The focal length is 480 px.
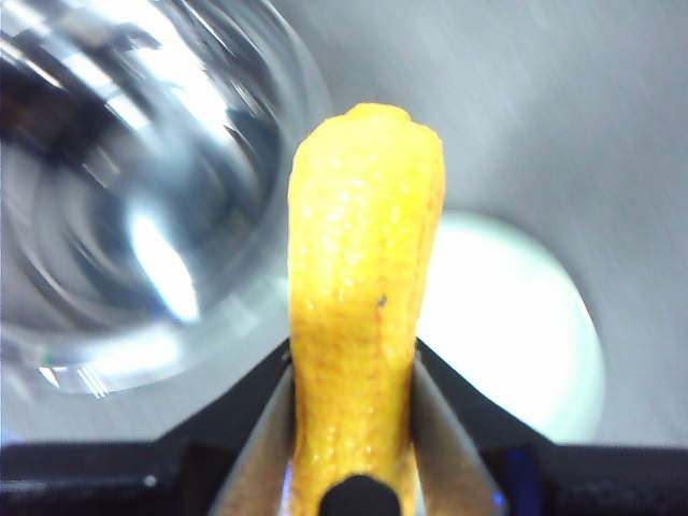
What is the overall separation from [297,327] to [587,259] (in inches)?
12.67

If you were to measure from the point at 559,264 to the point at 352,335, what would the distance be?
28.3 cm

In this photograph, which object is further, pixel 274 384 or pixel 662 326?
pixel 662 326

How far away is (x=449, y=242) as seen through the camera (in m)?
0.353

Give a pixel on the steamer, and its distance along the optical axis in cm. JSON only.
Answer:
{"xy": [141, 194], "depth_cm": 33.3}

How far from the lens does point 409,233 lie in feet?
0.335

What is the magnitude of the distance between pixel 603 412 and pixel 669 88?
255 mm

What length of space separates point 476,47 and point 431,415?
358 mm

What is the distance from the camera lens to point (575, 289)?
0.344m

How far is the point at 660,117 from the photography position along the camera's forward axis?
377 mm

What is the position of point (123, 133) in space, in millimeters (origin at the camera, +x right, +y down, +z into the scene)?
(-153, -82, 324)

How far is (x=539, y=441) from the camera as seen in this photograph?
7.7 cm

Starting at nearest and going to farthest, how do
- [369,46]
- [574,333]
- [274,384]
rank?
[274,384]
[574,333]
[369,46]

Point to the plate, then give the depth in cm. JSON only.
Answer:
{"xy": [505, 324], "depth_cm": 36.1}

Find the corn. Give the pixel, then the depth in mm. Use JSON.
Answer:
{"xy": [360, 291], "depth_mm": 101}

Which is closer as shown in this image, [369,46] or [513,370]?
[513,370]

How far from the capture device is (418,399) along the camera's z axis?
0.111m

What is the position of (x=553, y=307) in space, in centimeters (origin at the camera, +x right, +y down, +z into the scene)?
(14.6, 3.8, 35.5)

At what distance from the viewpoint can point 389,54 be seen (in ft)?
1.278

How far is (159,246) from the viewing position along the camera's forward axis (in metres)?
0.339
